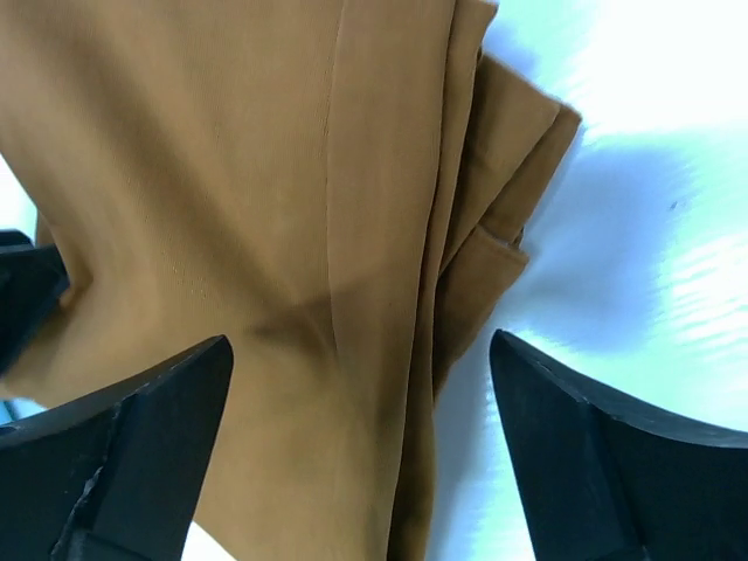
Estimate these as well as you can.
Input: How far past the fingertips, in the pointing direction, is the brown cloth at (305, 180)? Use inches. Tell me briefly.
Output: 1.8in more.
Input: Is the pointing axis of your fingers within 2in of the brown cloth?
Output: Yep.
